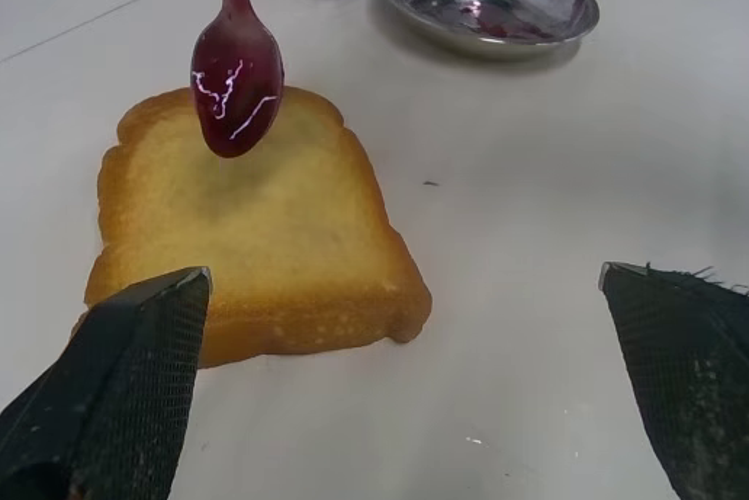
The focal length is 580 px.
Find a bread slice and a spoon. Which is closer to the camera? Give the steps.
Bread slice: at (253, 223), depth ≈ 20.6 cm
Spoon: at (234, 57), depth ≈ 16.4 cm
Comparison: 16.4 < 20.6
Closer to the camera: spoon
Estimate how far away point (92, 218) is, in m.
0.22
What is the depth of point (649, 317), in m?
0.09
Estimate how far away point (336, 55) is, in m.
0.33
